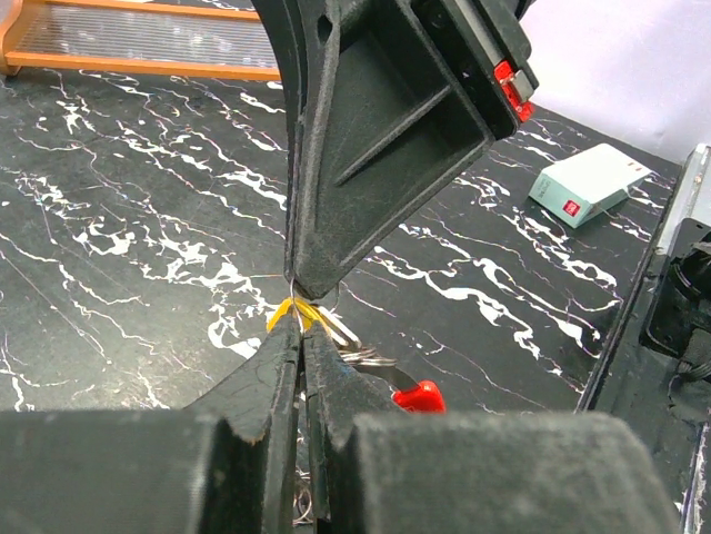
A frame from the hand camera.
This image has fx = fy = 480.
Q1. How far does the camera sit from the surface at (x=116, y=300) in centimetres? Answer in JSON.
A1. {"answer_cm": 30.6}

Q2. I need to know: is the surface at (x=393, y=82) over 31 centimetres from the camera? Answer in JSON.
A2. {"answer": false}

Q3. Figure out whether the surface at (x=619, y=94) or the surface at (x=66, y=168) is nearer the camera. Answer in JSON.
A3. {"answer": "surface at (x=66, y=168)"}

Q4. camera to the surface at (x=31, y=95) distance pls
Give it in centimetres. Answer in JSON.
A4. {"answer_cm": 44.9}

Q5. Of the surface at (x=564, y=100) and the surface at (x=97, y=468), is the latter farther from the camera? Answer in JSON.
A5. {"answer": false}

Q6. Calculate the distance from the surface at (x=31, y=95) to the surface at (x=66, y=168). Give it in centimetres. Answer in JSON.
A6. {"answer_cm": 13.4}

